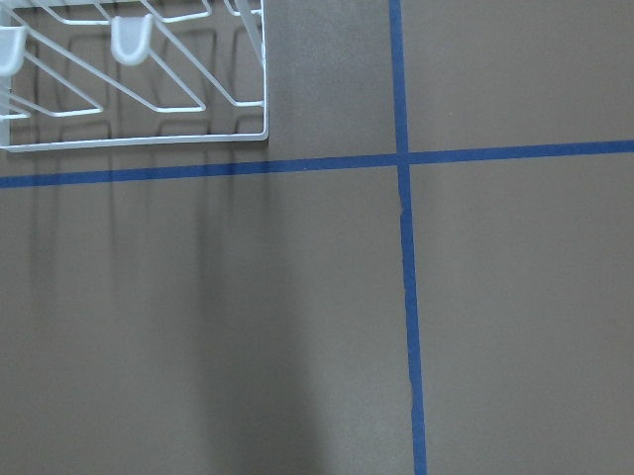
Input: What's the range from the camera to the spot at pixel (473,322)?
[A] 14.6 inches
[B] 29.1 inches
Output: A
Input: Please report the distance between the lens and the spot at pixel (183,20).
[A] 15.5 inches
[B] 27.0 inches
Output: A
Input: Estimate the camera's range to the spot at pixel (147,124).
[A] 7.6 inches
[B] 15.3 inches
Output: B
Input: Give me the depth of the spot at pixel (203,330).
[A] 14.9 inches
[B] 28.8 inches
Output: A
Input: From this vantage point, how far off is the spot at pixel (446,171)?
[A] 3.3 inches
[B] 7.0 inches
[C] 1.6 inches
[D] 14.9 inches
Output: D
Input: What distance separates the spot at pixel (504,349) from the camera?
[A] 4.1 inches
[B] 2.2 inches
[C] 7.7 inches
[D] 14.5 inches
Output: D
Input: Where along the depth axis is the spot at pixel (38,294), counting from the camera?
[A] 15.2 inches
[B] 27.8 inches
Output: A
